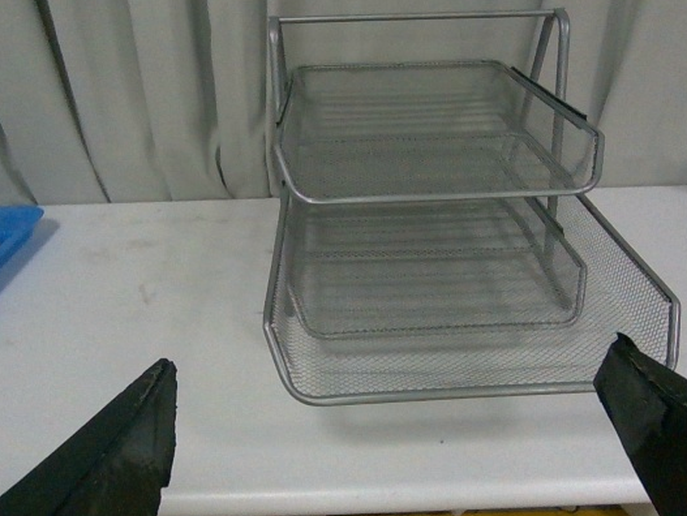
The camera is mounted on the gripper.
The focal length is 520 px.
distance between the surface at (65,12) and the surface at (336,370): 538mm
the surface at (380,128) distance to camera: 697mm
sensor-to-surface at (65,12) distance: 579mm
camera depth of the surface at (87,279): 589mm
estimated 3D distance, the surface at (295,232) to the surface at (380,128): 269mm
